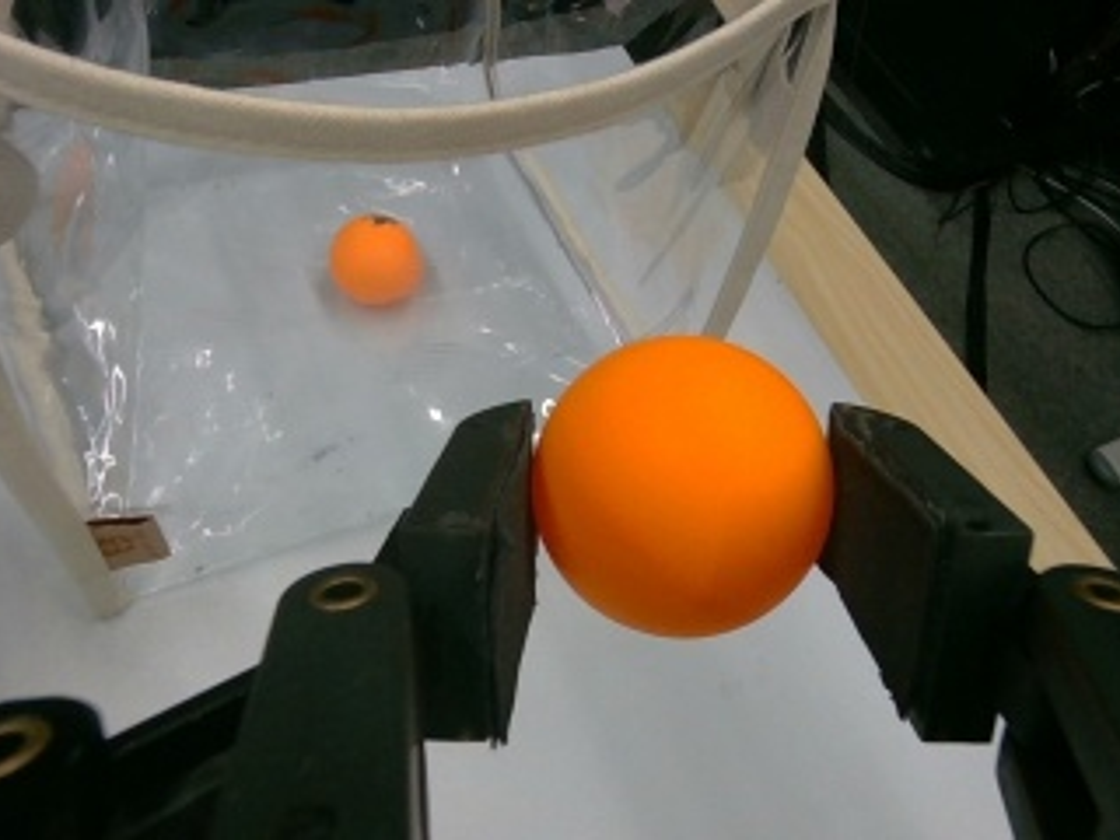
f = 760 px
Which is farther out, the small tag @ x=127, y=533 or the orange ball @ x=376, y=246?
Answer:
orange ball
